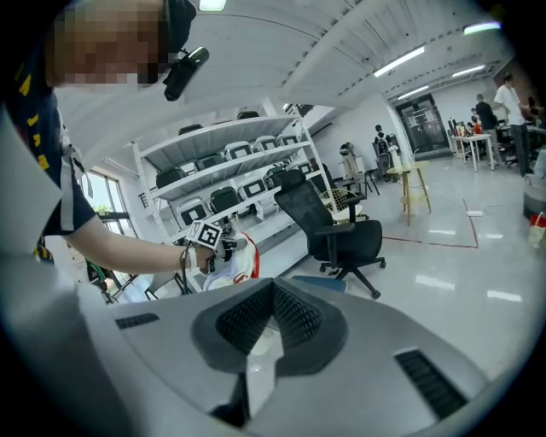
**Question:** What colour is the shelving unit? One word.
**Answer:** White

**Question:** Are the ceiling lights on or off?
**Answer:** They are on

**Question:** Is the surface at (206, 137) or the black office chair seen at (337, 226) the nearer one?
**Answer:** black office chair seen at (337, 226)

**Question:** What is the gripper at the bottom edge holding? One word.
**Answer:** Nothing

